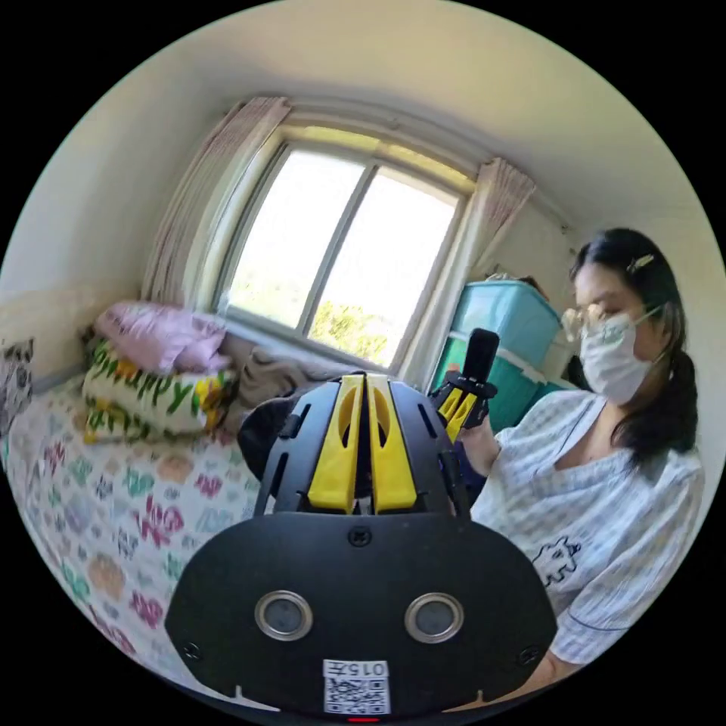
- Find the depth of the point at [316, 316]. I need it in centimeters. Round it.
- Maybe 147 centimeters.
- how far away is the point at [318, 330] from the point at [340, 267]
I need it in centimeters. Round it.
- approx 48 centimeters
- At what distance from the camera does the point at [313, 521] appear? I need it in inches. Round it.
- I'd say 2 inches.
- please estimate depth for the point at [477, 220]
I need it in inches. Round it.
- I'd say 38 inches.
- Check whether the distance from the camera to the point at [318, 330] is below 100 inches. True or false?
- true
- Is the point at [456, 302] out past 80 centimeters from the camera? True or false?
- true
